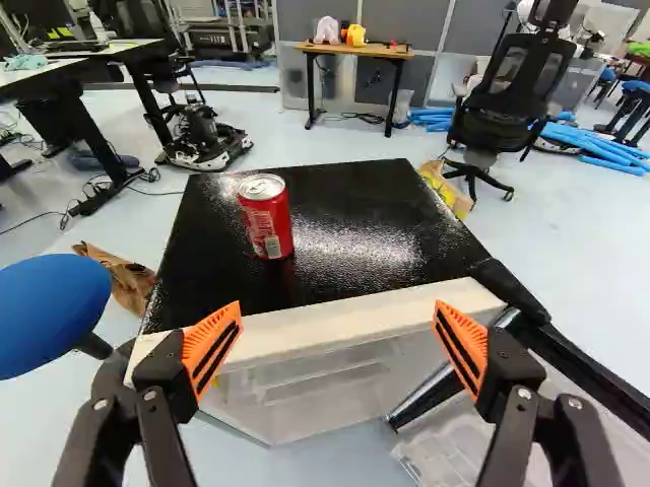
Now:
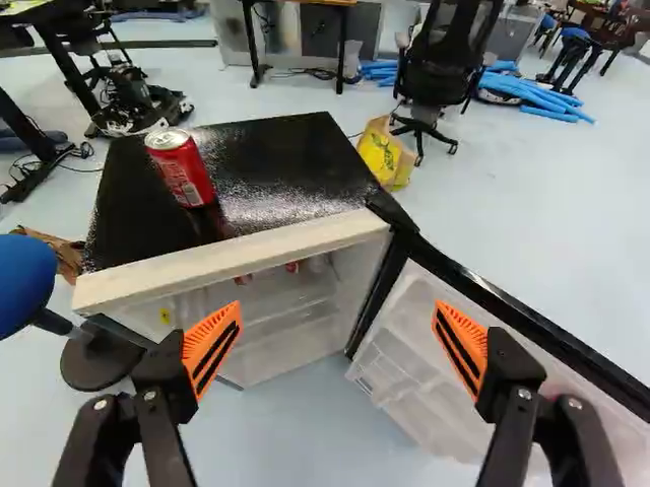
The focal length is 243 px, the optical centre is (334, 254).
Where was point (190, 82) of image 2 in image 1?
[252, 122]
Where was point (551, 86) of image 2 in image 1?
[613, 137]
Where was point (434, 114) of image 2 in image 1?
[489, 160]
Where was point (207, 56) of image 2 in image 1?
[269, 100]
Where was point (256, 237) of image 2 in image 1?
[343, 306]
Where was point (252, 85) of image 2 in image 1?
[306, 127]
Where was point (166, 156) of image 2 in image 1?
[257, 207]
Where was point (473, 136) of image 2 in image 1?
[529, 183]
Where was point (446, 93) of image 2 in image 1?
[506, 141]
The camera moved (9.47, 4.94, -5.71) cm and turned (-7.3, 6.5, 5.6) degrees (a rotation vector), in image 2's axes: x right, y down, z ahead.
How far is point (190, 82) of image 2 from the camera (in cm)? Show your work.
Match in image 1: (252, 122)
Lens distortion: small
Corrected for the turn = (252, 122) rotated by (7.3, -6.5, -5.6) degrees = (195, 82)
Parallax in x = 195 - 190 = 5 px, too small to triangulate
Depth: about 240.8 cm
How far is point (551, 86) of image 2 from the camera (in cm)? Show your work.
Match in image 1: (613, 137)
Lens distortion: too large to triangulate
Depth: about 264.9 cm
